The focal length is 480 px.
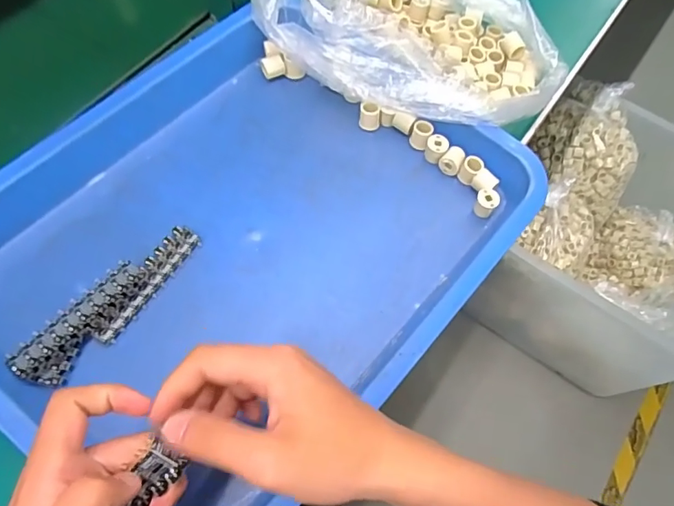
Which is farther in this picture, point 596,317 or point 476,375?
point 476,375

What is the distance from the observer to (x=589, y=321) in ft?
3.194

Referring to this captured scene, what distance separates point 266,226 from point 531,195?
231 millimetres

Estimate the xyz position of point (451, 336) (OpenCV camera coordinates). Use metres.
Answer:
(0.270, 0.197, 1.096)

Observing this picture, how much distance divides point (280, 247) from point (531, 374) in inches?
36.72

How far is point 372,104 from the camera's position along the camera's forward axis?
1.575ft

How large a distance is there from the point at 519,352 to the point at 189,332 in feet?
3.089

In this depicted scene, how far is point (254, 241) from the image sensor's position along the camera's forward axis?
0.422 metres

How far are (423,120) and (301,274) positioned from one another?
0.190 meters

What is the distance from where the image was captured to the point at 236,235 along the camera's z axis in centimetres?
42.3

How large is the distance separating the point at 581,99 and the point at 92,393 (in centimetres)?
104.7

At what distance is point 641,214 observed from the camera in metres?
1.136

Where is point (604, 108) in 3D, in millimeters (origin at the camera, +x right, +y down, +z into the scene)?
(552, -294, 993)

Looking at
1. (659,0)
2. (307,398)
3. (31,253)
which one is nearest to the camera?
(307,398)

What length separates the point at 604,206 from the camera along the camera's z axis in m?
1.021

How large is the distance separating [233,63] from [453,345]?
80.6 cm

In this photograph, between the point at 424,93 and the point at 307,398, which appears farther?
the point at 424,93

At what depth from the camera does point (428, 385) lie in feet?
3.536

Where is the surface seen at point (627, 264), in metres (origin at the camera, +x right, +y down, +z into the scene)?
(0.662, 0.025, 1.047)

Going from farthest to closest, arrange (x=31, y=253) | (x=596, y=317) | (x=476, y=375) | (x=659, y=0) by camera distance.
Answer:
1. (x=659, y=0)
2. (x=476, y=375)
3. (x=596, y=317)
4. (x=31, y=253)

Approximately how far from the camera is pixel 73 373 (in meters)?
0.371

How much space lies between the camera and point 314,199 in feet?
1.477

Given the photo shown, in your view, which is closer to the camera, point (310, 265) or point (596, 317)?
point (310, 265)
